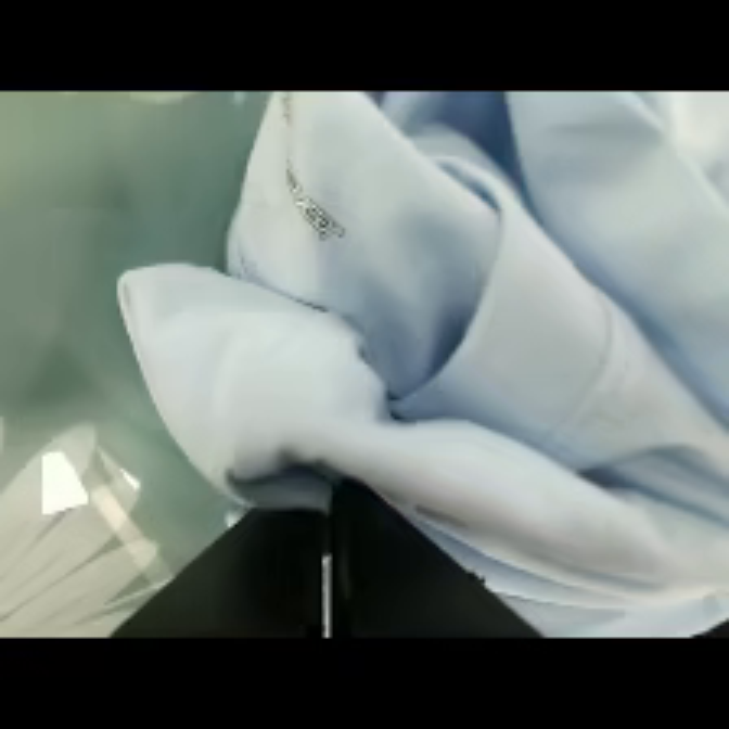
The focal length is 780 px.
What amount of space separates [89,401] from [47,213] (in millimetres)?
41

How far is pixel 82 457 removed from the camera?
167mm

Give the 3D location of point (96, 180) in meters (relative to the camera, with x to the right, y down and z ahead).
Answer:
(-0.045, -0.036, 0.145)

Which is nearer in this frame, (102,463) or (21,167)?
(21,167)

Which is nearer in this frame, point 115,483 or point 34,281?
point 34,281

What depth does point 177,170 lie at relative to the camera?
15.6 cm

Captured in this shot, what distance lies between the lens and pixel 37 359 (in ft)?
0.495

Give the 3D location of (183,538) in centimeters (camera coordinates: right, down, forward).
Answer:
(-3.9, 4.1, 19.7)

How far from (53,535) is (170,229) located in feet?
0.233

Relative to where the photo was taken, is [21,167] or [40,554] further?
[40,554]

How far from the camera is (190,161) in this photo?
0.157 meters

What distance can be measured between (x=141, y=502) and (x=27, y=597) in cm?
3.1

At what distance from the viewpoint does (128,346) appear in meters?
0.164

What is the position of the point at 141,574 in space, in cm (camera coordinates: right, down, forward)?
(-4.9, 4.8, 19.1)

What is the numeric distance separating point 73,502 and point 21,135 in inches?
3.07

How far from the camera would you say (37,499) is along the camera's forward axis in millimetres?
163

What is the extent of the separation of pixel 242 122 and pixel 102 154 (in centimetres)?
3.2

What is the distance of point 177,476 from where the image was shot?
0.188m

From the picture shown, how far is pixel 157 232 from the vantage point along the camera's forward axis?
15.8 centimetres

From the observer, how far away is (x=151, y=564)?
193 millimetres

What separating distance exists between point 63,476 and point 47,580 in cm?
2.6
